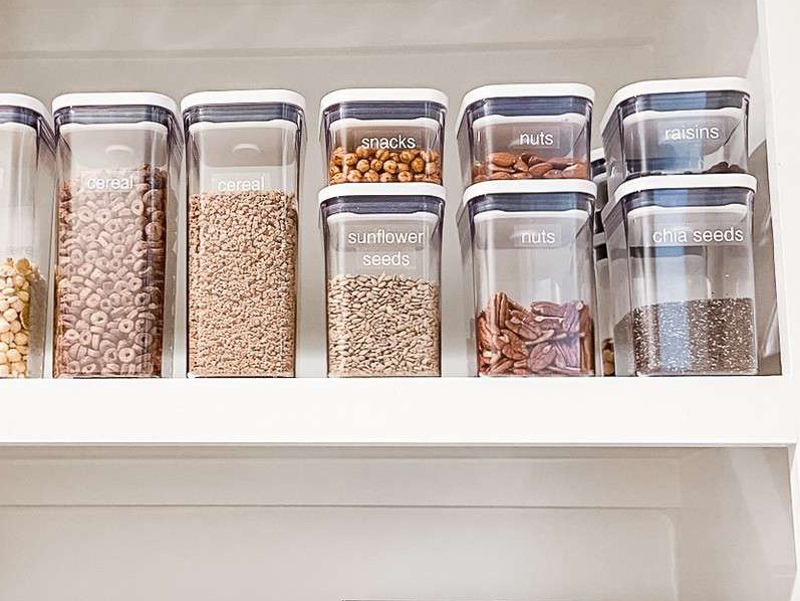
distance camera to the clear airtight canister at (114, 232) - 1.36 metres.
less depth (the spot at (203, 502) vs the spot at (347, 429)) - The spot at (347, 429).
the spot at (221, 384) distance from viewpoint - 1.33 metres.
